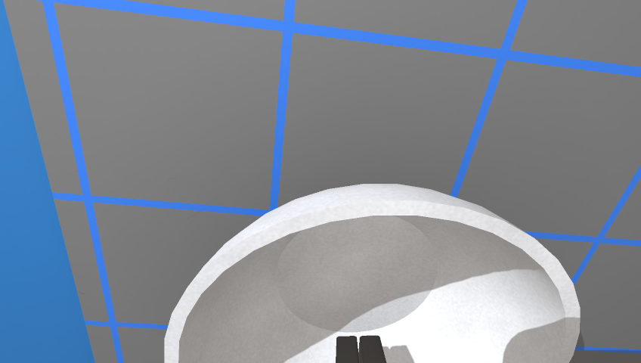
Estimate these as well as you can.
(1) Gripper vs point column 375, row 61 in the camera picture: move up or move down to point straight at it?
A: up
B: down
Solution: A
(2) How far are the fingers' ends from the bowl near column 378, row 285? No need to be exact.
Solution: 19 millimeters.
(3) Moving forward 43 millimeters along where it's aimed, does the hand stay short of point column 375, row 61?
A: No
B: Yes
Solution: A
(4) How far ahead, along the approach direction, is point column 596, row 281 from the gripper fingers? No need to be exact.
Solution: 22 millimeters.
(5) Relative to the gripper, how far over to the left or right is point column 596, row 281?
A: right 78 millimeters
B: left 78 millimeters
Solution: A
